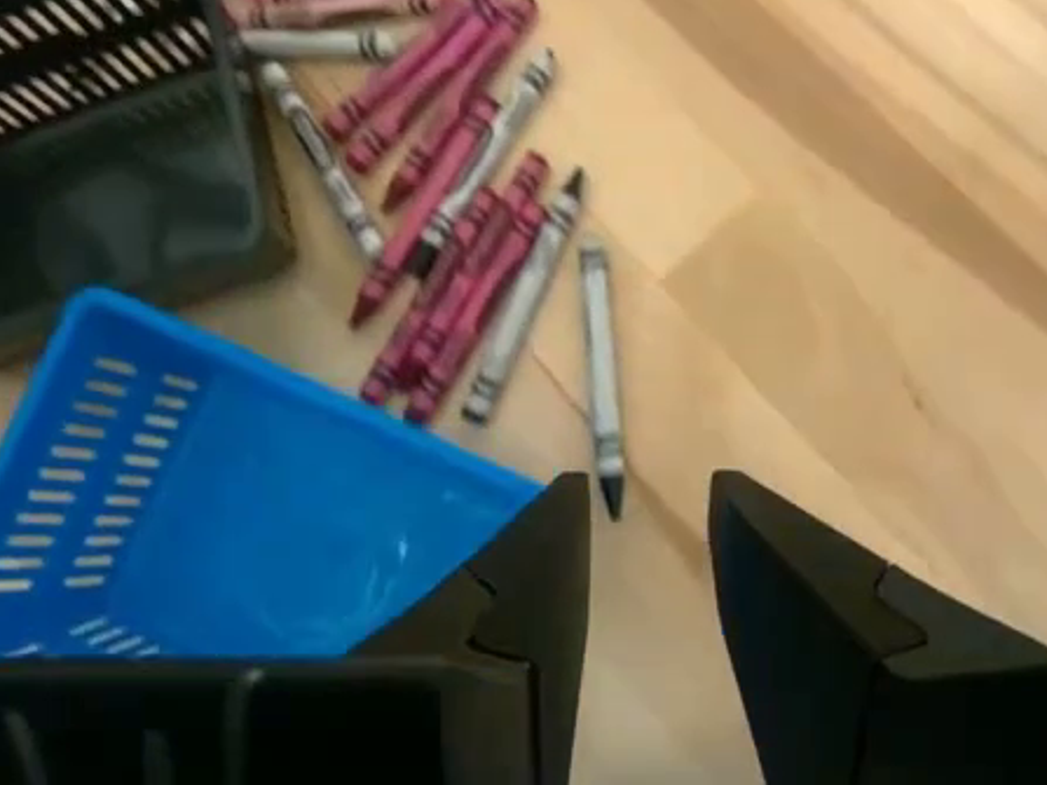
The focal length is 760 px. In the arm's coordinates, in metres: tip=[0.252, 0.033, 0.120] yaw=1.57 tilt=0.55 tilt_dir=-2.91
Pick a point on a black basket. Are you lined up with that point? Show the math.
Black basket: at (57, 155)
Spot straight below the gripper: (683, 501)
Error right in the image ≈ -0.231 m
Error up in the image ≈ 0.129 m
Image right, in the arm's axes = (cos(yaw), sin(yaw)) = (cos(1.57), sin(1.57)) = (0.001, 1.000)
Image up, in the arm's axes = (-sin(yaw), cos(yaw)) = (-1.000, 0.001)
Move = error right × image right + error up × image up = -0.231 × (0.001, 1.000) + 0.129 × (-1.000, 0.001) = (-0.129, -0.231) m
Goal = tip + move = (0.252, 0.033) + (-0.129, -0.231) = (0.123, -0.198) m
Length of the move = √((-0.129)² + (-0.231)²) = 0.265 m
Lined up (within 0.02 m)? 0.265 ≥ 0.02, so no
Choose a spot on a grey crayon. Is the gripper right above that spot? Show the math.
Grey crayon: at (343, 195)
Spot straight below the gripper: (683, 501)
Error right in the image ≈ -0.113 m
Error up in the image ≈ 0.104 m
Image right, in the arm's axes = (cos(yaw), sin(yaw)) = (cos(1.57), sin(1.57)) = (0.001, 1.000)
Image up, in the arm's axes = (-sin(yaw), cos(yaw)) = (-1.000, 0.001)
Move = error right × image right + error up × image up = -0.113 × (0.001, 1.000) + 0.104 × (-1.000, 0.001) = (-0.104, -0.113) m
Goal = tip + move = (0.252, 0.033) + (-0.104, -0.113) = (0.148, -0.080) m
Length of the move = √((-0.104)² + (-0.113)²) = 0.154 m
Lined up (within 0.02 m)? 0.154 ≥ 0.02, so no
